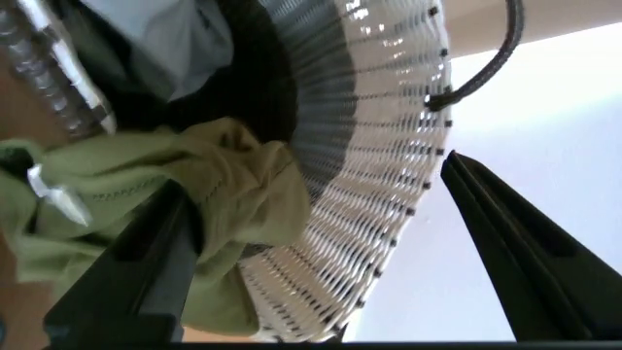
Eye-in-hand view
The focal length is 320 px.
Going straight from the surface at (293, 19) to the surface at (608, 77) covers 56.1 centimetres.
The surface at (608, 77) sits 54.7 centimetres from the camera.
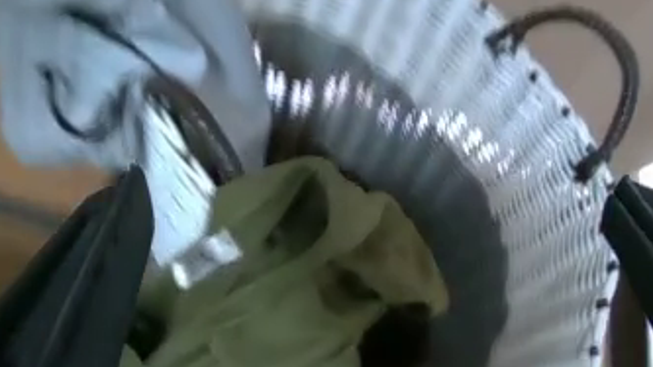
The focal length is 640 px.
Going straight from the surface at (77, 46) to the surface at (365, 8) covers 33.0 centimetres.
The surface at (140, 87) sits 35.4 centimetres from the camera.
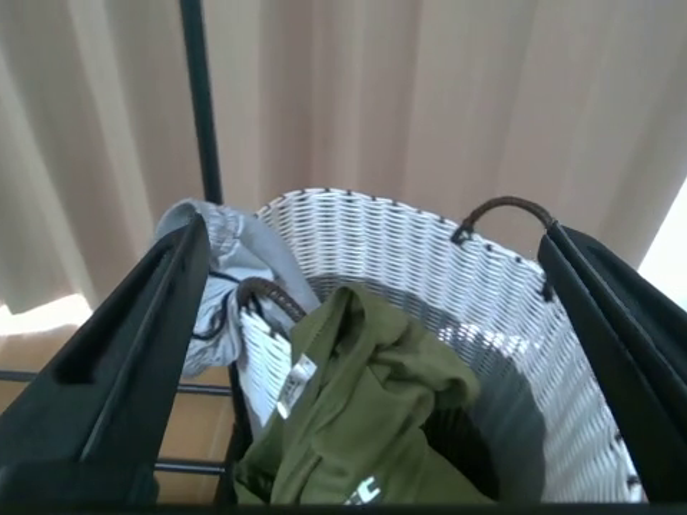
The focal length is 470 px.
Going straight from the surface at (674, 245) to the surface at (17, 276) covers 126.3 centimetres.
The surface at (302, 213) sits 67.6 centimetres from the camera.
